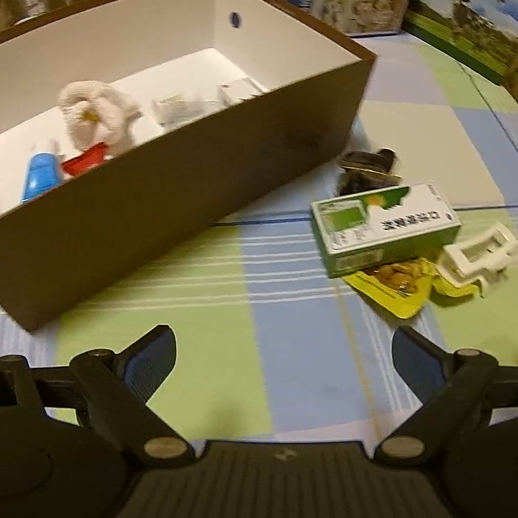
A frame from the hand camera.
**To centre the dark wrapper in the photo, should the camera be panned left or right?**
right

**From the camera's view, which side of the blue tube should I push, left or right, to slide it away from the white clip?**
right

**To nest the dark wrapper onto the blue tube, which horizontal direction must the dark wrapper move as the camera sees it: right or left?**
left

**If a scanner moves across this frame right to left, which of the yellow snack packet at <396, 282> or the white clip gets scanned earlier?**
the white clip

